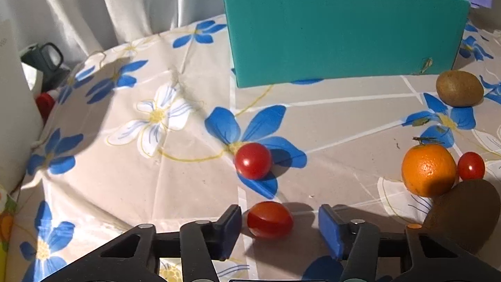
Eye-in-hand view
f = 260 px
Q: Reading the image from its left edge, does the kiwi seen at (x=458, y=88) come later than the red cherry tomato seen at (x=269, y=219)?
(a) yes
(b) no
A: a
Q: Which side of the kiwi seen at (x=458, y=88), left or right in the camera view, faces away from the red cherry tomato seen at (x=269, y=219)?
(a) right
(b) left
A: a
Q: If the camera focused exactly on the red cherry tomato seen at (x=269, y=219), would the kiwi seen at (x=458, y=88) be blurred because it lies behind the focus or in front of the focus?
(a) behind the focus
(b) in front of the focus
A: a
